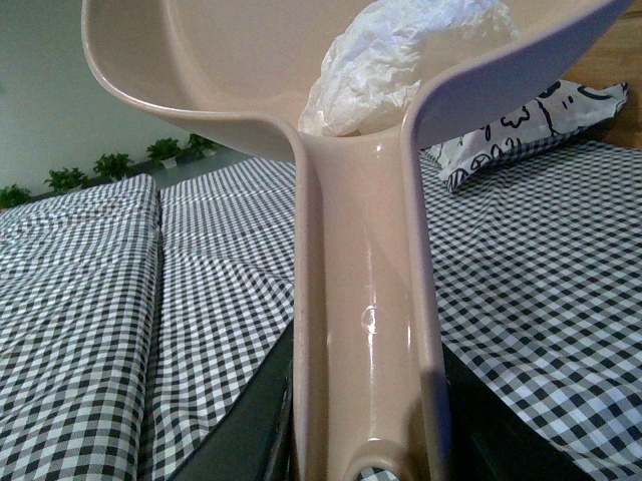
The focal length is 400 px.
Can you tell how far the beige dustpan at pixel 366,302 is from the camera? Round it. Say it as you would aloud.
Nine centimetres.
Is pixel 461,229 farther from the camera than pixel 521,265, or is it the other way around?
Pixel 461,229.
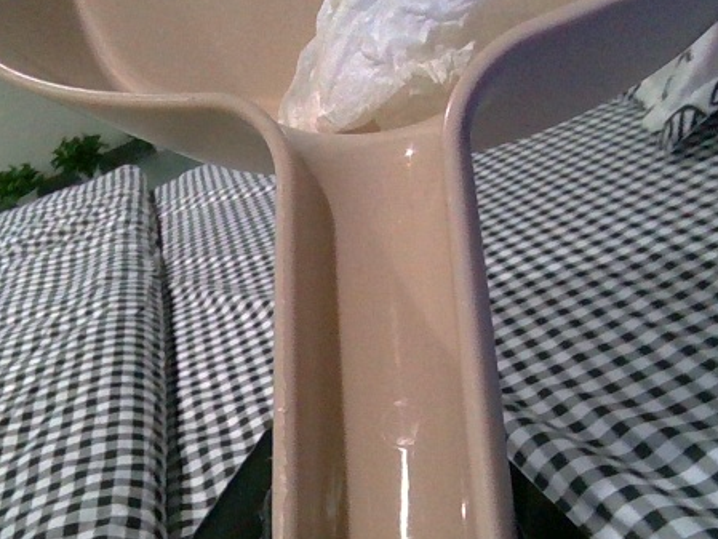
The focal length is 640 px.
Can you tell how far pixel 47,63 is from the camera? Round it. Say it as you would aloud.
Eighteen centimetres.
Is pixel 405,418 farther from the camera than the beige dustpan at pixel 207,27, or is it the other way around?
The beige dustpan at pixel 207,27.
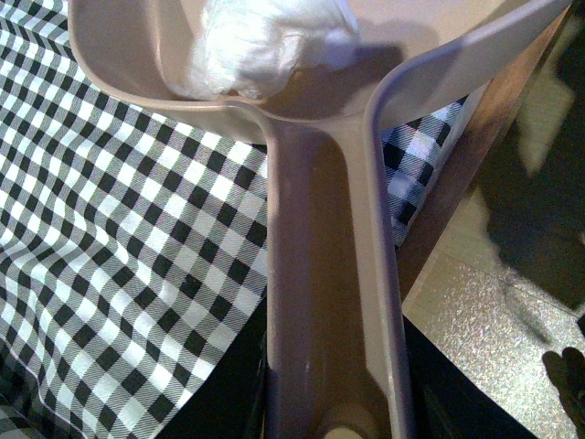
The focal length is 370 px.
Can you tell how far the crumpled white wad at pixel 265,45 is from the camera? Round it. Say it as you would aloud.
Seventeen centimetres.
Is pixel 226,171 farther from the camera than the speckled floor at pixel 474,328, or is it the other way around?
The speckled floor at pixel 474,328.
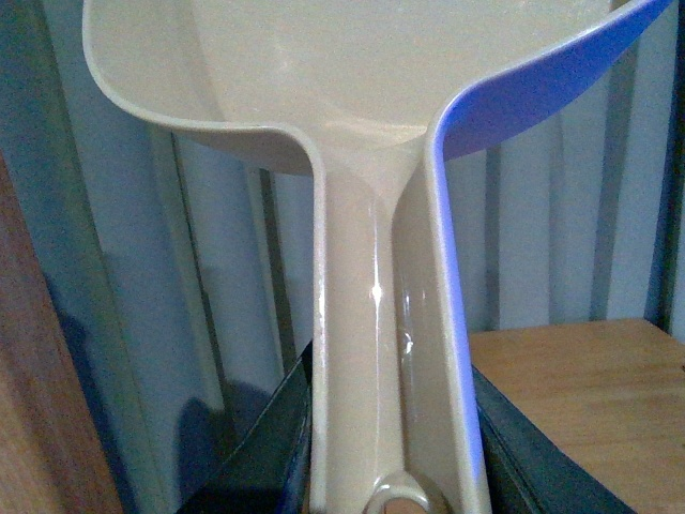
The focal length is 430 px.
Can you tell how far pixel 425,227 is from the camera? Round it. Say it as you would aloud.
Eight centimetres.
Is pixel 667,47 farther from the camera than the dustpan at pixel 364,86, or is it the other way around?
Pixel 667,47.
